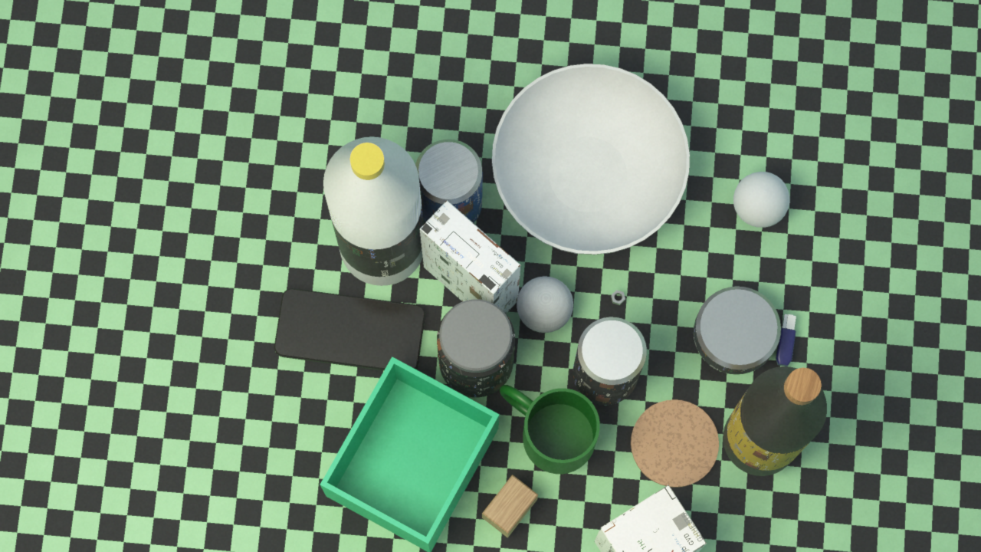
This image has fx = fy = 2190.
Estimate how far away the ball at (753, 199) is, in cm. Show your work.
Physical size ≈ 5.5 cm
Edge pixels: (733, 199), (789, 199)
Apparent size = 789 - 733 = 56 px
Distance = focal length × physical size / apparent size = 2190 × 5.5 / 56 = 215.1 cm
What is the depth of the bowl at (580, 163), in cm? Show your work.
Physical size ≈ 19.5 cm
Edge pixels: (504, 202), (677, 115)
Apparent size = √((677 - 504)² + (202 - 115)²) = 194 px
Distance = focal length × physical size / apparent size = 2190 × 19.5 / 194 = 220.1 cm
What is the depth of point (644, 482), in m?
2.186
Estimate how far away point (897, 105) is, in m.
2.276
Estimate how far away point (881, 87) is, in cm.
228.0
